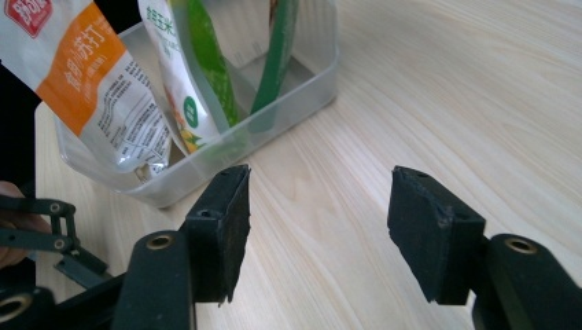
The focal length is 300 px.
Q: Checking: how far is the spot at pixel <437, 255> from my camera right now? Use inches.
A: ~3.0 inches.
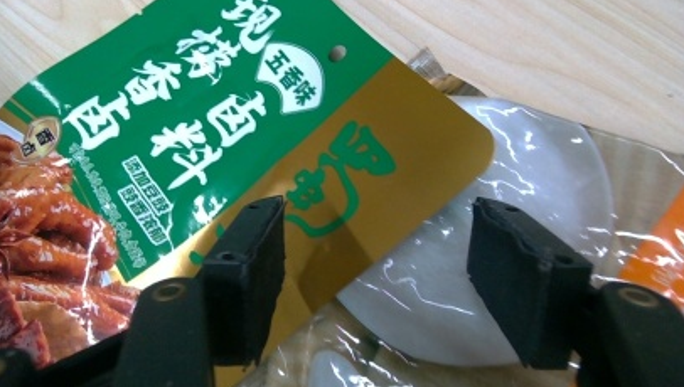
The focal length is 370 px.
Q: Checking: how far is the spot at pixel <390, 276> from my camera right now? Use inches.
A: ~4.3 inches.
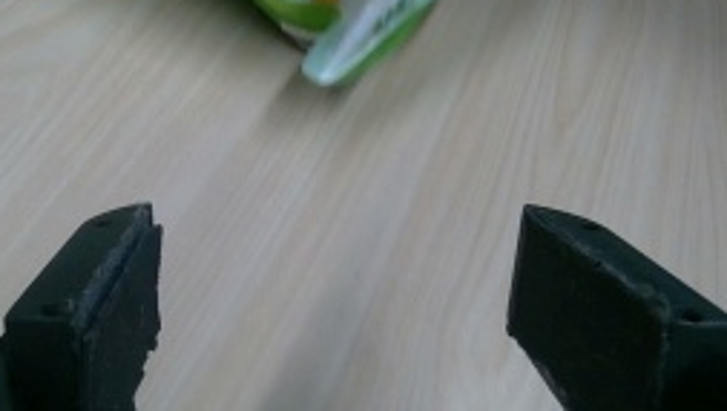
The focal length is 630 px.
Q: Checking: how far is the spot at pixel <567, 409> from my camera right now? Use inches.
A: ~3.6 inches.
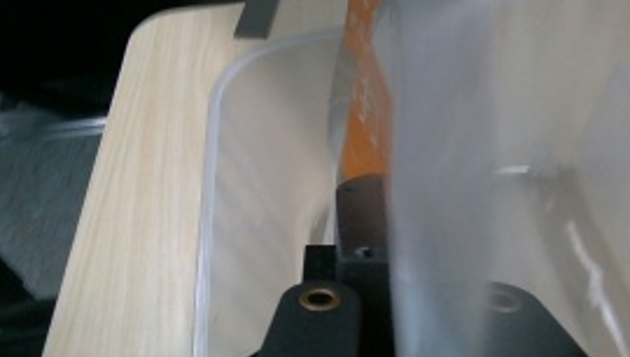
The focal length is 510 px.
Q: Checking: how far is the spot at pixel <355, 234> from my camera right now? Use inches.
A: ~3.3 inches.
